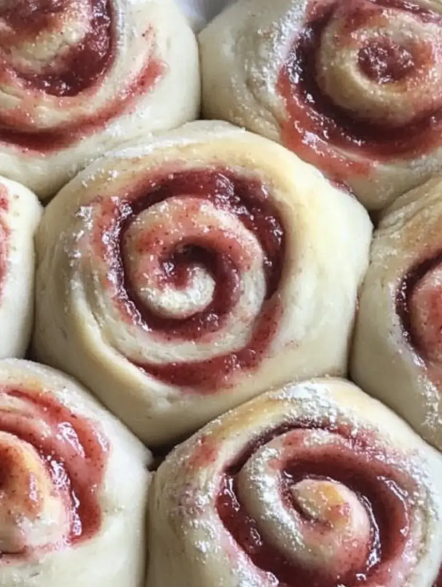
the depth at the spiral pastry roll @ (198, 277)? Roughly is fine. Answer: About 13 inches.
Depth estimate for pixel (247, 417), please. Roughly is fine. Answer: About 12 inches.
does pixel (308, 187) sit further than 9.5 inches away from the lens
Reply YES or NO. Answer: YES.
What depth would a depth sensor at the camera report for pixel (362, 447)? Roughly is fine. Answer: About 12 inches.
